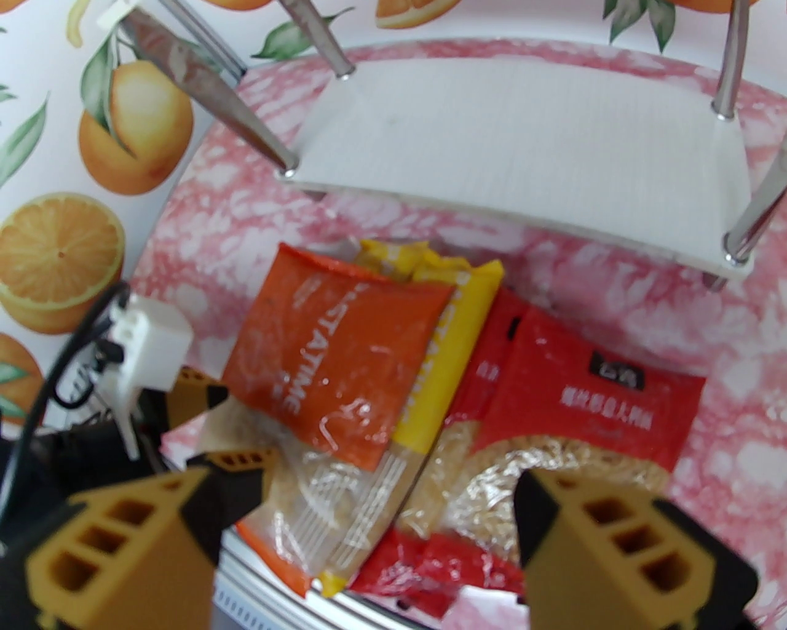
[INFO] TCP approach distance the narrow red pack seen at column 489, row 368 (mm): 185
[INFO] the narrow red pack left-right relation to gripper: right
